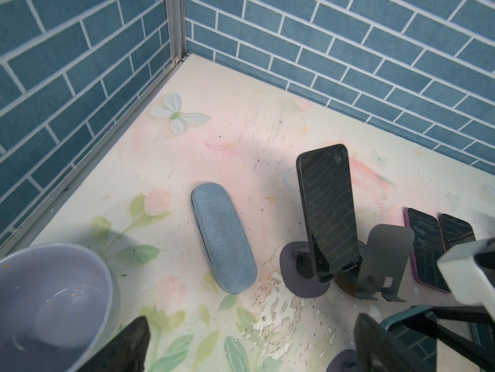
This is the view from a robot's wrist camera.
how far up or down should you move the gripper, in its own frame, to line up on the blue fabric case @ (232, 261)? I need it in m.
0.102 m down.
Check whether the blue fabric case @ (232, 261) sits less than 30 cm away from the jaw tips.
Yes.
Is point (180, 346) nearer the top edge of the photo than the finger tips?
No.
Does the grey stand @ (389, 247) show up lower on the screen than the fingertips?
No.
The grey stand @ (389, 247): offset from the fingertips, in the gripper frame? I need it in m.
0.193 m to the right, 0.090 m down, 0.165 m forward.
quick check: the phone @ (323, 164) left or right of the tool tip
Right.
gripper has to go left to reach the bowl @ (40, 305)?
Yes.
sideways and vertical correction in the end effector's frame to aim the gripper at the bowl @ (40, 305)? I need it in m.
0.229 m to the left, 0.107 m down.
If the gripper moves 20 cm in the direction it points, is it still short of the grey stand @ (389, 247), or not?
No.
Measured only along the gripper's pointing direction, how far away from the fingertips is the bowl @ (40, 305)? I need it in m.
Roughly 0.099 m.
